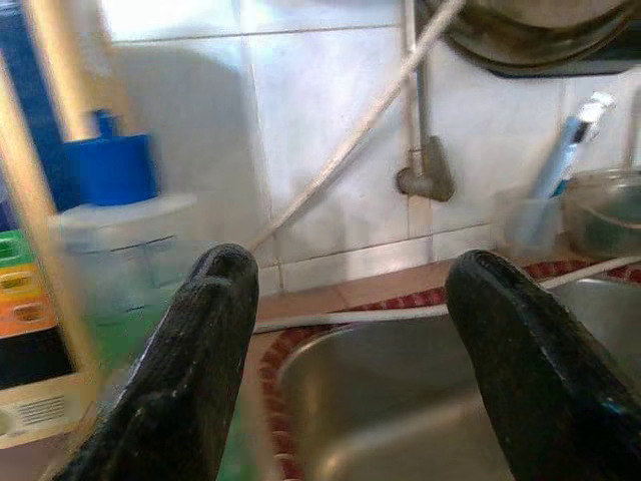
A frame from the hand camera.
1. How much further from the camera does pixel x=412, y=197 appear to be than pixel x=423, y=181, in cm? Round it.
I'd say 6 cm.
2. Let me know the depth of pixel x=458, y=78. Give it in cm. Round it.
Approximately 46 cm.
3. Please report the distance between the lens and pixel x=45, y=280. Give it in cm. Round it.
The camera is 22 cm from pixel x=45, y=280.
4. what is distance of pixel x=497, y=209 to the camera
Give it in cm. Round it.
Roughly 49 cm.
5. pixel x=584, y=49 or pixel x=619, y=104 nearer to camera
pixel x=584, y=49
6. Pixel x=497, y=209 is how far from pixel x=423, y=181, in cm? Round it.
About 13 cm apart.
